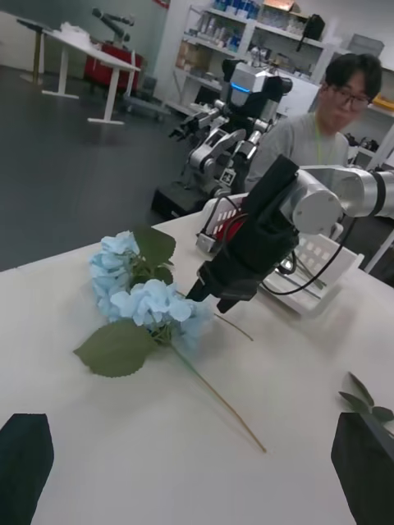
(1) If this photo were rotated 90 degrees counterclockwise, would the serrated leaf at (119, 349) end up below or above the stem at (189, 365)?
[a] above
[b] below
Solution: b
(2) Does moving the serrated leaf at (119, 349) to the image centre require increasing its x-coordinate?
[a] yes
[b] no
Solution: a
